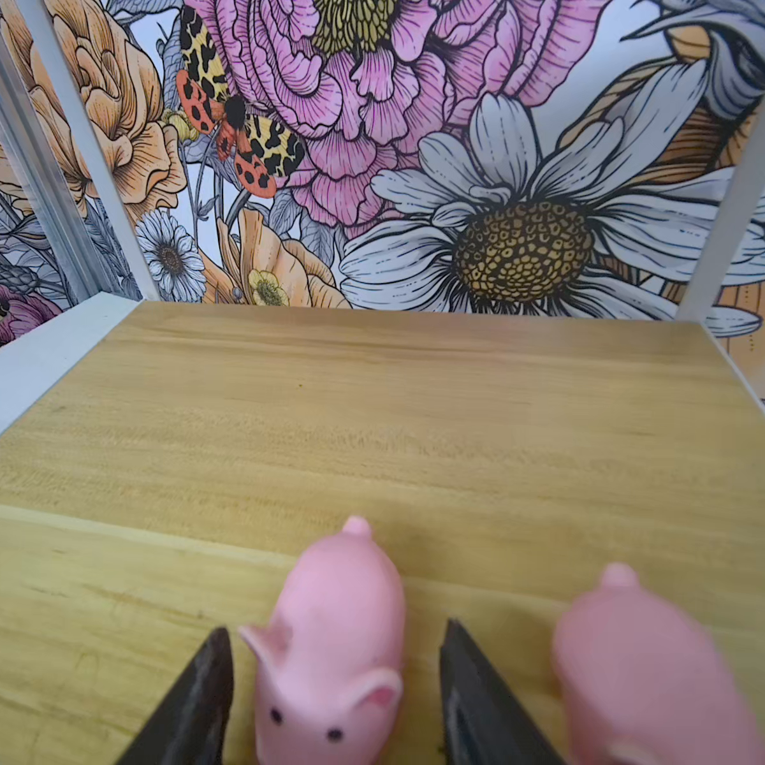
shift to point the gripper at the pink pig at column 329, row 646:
0.001 m to the left; 0.010 m up
